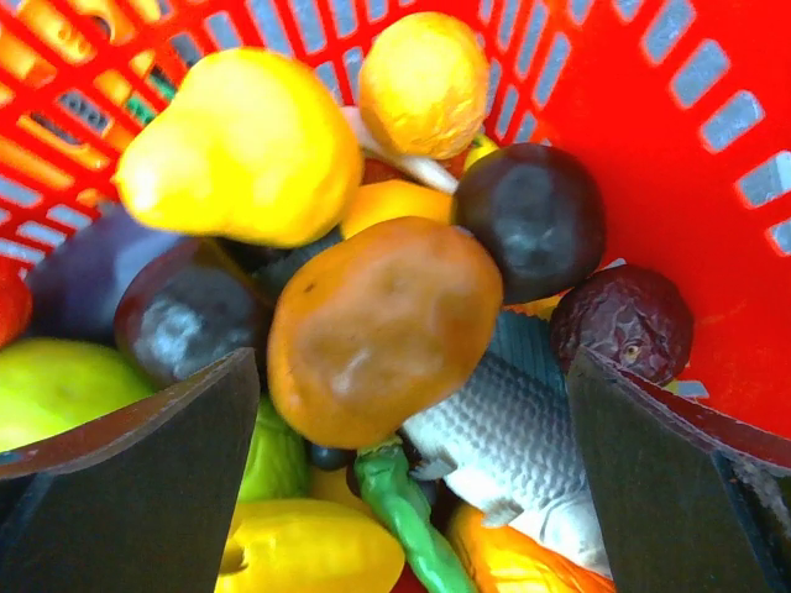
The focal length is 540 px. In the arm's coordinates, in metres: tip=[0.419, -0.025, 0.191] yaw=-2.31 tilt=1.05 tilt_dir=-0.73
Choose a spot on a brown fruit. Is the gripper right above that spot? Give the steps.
Brown fruit: pixel (389, 302)
Going straight down, the gripper lands at: (413, 359)
Offset right in the image ~ -0.007 m
Offset up in the image ~ 0.017 m
Image right, in the arm's axes = (cos(yaw), sin(yaw)) = (cos(-2.31), sin(-2.31)) = (-0.674, -0.739)
Image up, in the arm's axes = (-sin(yaw), cos(yaw)) = (0.739, -0.674)
Move = offset right * image right + offset up * image up = -0.007 * (-0.674, -0.739) + 0.017 * (0.739, -0.674) = (0.017, -0.006) m
Target = tip + move = (0.419, -0.025) + (0.017, -0.006) = (0.436, -0.031) m
Distance to move = sqrt(0.017**2 + (-0.006)**2) = 0.018 m
Lined up (within 0.02 m)? 0.018 < 0.02, so yes
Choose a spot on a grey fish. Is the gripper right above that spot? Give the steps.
Grey fish: pixel (492, 437)
Going straight down, the gripper lands at: (413, 359)
Offset right in the image ~ 0.028 m
Offset up in the image ~ -0.027 m
Image right, in the arm's axes = (cos(yaw), sin(yaw)) = (cos(-2.31), sin(-2.31)) = (-0.674, -0.739)
Image up, in the arm's axes = (-sin(yaw), cos(yaw)) = (0.739, -0.674)
Move = offset right * image right + offset up * image up = 0.028 * (-0.674, -0.739) + (-0.027) * (0.739, -0.674) = (-0.039, -0.002) m
Target = tip + move = (0.419, -0.025) + (-0.039, -0.002) = (0.380, -0.027) m
Distance to move = sqrt((-0.039)**2 + (-0.002)**2) = 0.039 m
Lined up (within 0.02 m)? 0.039 >= 0.02, so no
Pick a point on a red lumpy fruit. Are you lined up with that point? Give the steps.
Red lumpy fruit: pixel (623, 318)
Going straight down, the gripper lands at: (413, 359)
Offset right in the image ~ 0.072 m
Offset up in the image ~ 0.016 m
Image right, in the arm's axes = (cos(yaw), sin(yaw)) = (cos(-2.31), sin(-2.31)) = (-0.674, -0.739)
Image up, in the arm's axes = (-sin(yaw), cos(yaw)) = (0.739, -0.674)
Move = offset right * image right + offset up * image up = 0.072 * (-0.674, -0.739) + 0.016 * (0.739, -0.674) = (-0.037, -0.064) m
Target = tip + move = (0.419, -0.025) + (-0.037, -0.064) = (0.382, -0.089) m
Distance to move = sqrt((-0.037)**2 + (-0.064)**2) = 0.074 m
Lined up (within 0.02 m)? 0.074 >= 0.02, so no
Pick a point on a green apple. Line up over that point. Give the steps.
Green apple: pixel (48, 383)
Going straight down, the gripper lands at: (413, 359)
Offset right in the image ~ -0.123 m
Offset up in the image ~ -0.007 m
Image right, in the arm's axes = (cos(yaw), sin(yaw)) = (cos(-2.31), sin(-2.31)) = (-0.674, -0.739)
Image up, in the arm's axes = (-sin(yaw), cos(yaw)) = (0.739, -0.674)
Move = offset right * image right + offset up * image up = -0.123 * (-0.674, -0.739) + (-0.007) * (0.739, -0.674) = (0.078, 0.096) m
Target = tip + move = (0.419, -0.025) + (0.078, 0.096) = (0.497, 0.071) m
Distance to move = sqrt(0.078**2 + 0.096**2) = 0.124 m
Lined up to begin with (within 0.02 m)? 0.124 >= 0.02, so no
